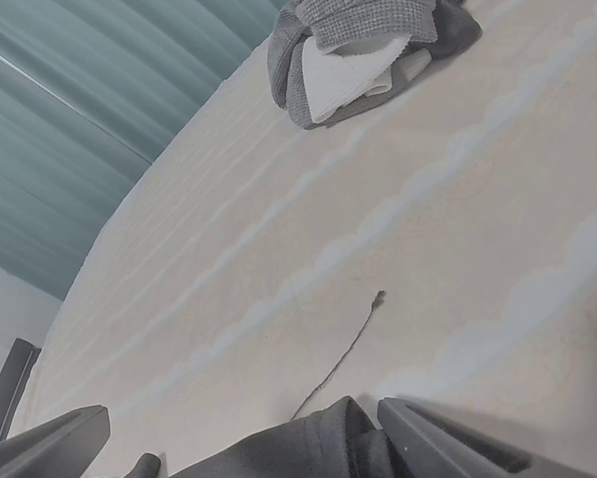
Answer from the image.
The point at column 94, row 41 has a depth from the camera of one thousand eleven millimetres.
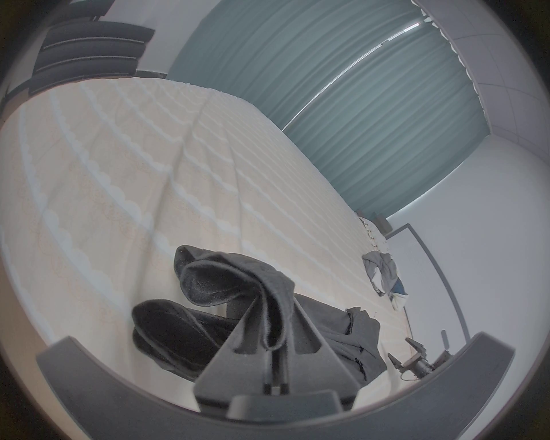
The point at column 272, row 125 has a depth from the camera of one thousand twenty-three millimetres.
